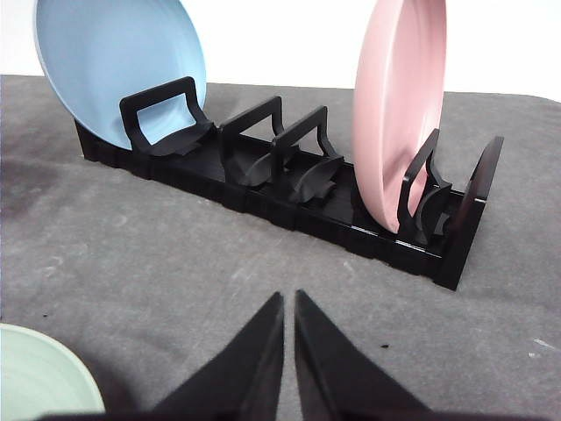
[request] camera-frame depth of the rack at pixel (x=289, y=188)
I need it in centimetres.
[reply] Roughly 35.4 centimeters.
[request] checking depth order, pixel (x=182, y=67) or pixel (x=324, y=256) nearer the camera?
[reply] Pixel (x=324, y=256).
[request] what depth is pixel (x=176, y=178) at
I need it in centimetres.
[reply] Roughly 39.8 centimeters.
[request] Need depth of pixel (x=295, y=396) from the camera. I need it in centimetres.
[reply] Roughly 22.4 centimeters.
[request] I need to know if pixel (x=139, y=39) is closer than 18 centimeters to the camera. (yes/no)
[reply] No.
